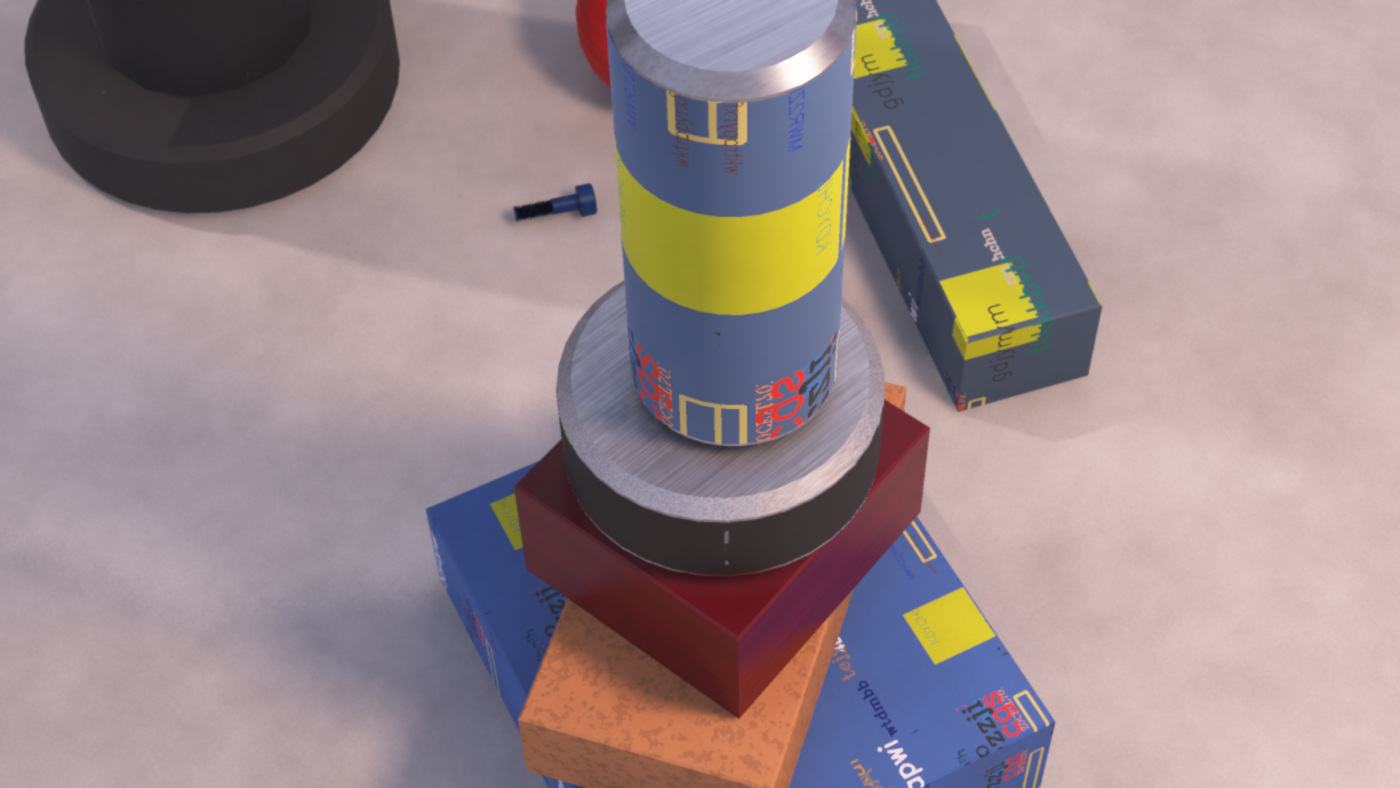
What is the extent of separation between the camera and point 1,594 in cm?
73.7

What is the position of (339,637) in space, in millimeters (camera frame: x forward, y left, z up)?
(725, 114, -77)

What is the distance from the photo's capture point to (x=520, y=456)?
76.4 cm

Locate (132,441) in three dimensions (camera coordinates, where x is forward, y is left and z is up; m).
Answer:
(0.771, 0.190, -0.016)

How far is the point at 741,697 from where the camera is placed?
0.61m

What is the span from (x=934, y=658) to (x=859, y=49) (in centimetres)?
24.8

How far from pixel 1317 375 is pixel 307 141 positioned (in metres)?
0.36

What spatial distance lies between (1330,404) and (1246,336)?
0.04 m

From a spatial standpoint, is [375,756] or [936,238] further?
[936,238]

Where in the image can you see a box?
(961, 214)

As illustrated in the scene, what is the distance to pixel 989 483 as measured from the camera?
0.76m

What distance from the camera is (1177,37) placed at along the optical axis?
871mm

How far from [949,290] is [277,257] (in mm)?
241

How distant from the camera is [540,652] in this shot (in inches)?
26.44

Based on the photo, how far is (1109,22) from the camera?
2.874 ft

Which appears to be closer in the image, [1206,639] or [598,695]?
[598,695]

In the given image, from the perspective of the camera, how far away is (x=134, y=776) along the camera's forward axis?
2.292ft

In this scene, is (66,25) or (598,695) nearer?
(598,695)
